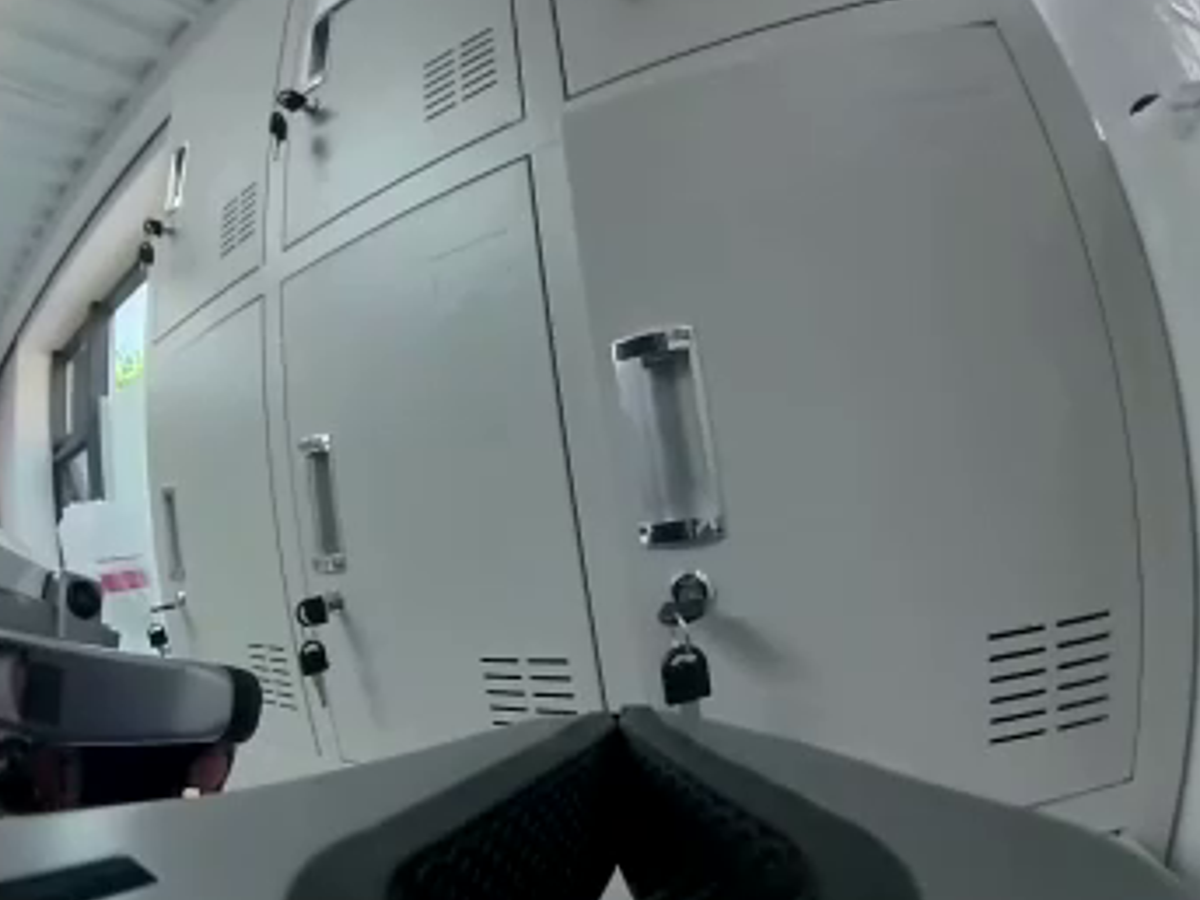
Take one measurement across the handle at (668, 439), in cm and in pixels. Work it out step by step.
Physical size ≈ 10.6 cm
Edges: (651, 329), (685, 544)
Apparent size = sqrt((685 - 651)^2 + (544 - 329)^2) = 218 px
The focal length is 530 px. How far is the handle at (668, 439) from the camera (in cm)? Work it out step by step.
Depth = focal length * physical size / apparent size = 530 * 10.6 / 218 = 25.8 cm
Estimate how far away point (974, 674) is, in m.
0.207
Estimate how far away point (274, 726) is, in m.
0.407
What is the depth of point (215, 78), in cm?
48.2
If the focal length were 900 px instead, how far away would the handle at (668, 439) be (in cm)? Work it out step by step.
Depth = focal length * physical size / apparent size = 900 * 10.6 / 218 = 43.8 cm
